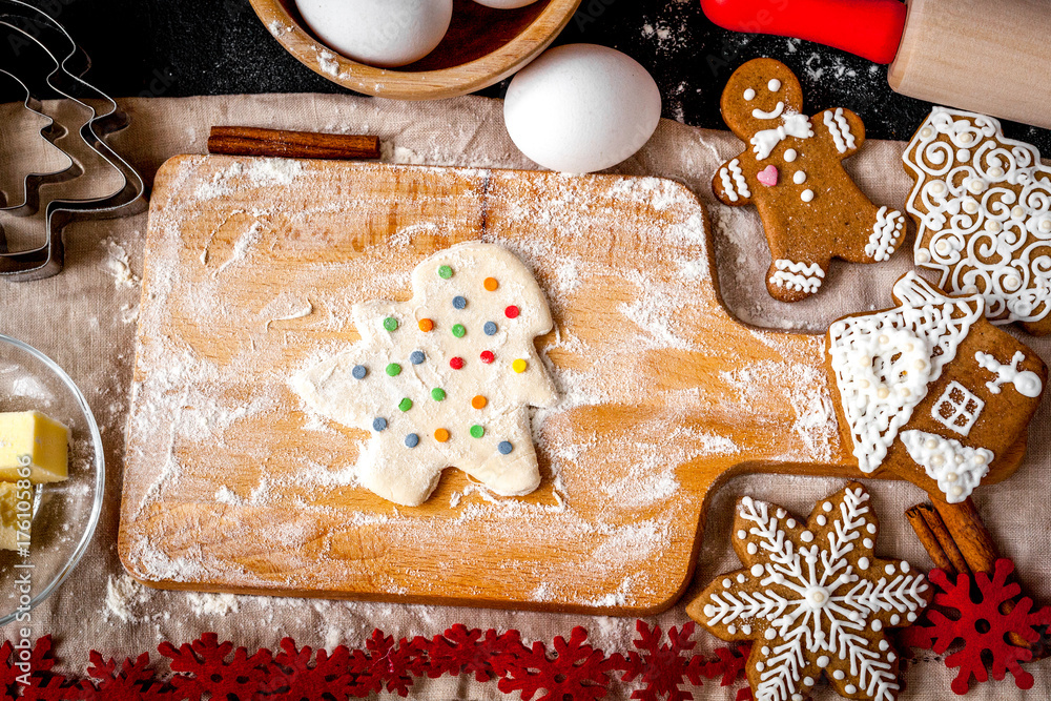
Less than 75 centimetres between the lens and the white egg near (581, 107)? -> yep
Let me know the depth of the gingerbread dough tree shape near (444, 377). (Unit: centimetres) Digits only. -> 37.3
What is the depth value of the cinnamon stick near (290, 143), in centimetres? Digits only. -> 38.9
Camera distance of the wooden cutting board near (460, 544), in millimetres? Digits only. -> 373
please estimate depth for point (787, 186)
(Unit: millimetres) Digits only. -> 389
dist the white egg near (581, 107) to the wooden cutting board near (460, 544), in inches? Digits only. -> 6.7
